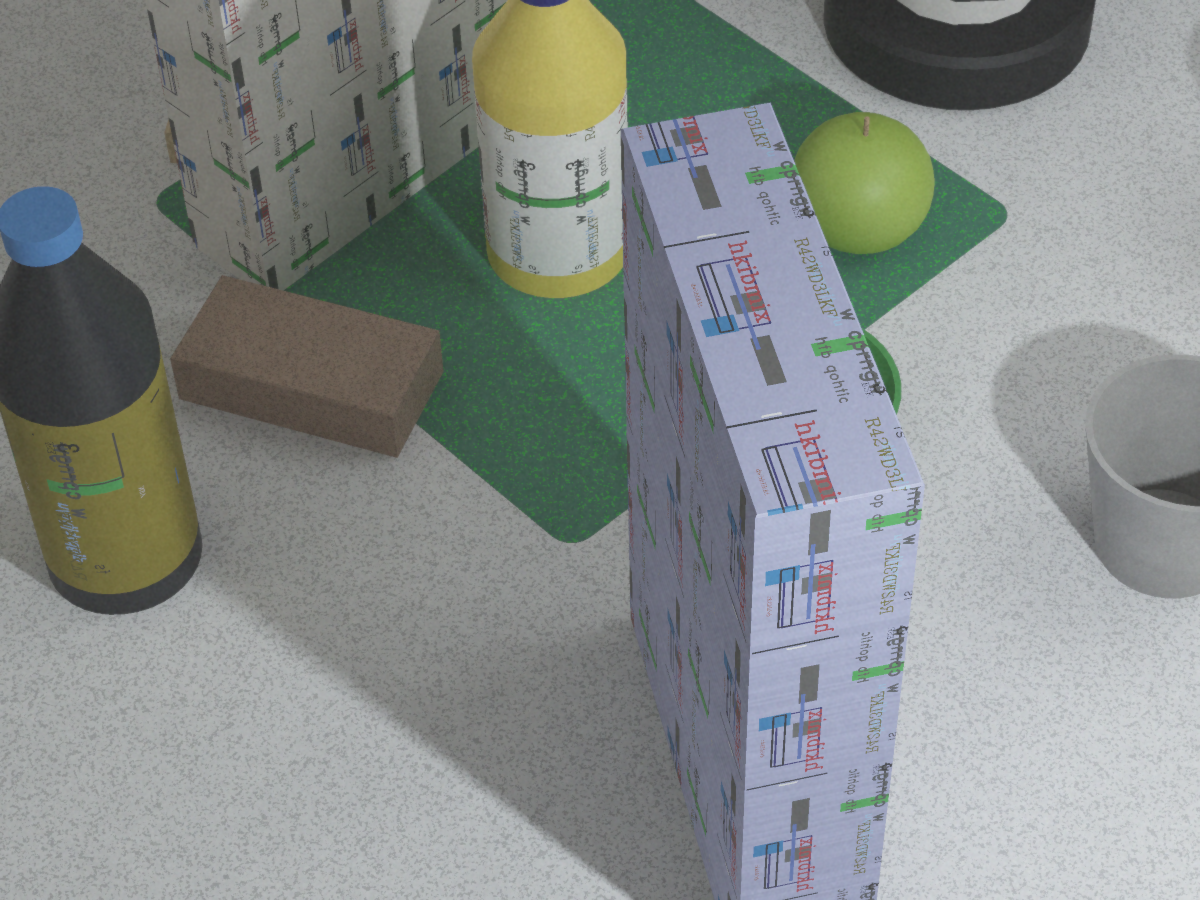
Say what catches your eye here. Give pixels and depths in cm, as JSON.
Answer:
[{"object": "box", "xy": [761, 511], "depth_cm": 80.0}]

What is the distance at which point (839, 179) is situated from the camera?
1219mm

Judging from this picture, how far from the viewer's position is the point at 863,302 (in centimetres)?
124.3

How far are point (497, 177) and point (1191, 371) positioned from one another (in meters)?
0.322

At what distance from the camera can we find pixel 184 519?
112.2cm

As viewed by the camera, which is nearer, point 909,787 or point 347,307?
point 909,787

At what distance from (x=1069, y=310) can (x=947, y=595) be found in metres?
0.180

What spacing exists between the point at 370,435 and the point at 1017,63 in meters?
0.379

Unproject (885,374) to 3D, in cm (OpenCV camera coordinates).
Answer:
(12.8, -3.4, 118.1)

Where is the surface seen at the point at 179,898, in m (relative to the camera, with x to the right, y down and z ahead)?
(-0.166, 0.177, 1.044)

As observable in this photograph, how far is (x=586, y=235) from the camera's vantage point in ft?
4.007

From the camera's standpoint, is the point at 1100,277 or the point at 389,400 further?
the point at 1100,277

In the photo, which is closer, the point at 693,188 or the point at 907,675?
the point at 693,188

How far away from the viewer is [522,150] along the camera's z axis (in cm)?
117.9

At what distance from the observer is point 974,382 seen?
121.0 centimetres

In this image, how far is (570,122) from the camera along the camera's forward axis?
1165mm

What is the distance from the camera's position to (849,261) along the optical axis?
1260 millimetres

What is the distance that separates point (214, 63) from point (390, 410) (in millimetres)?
169
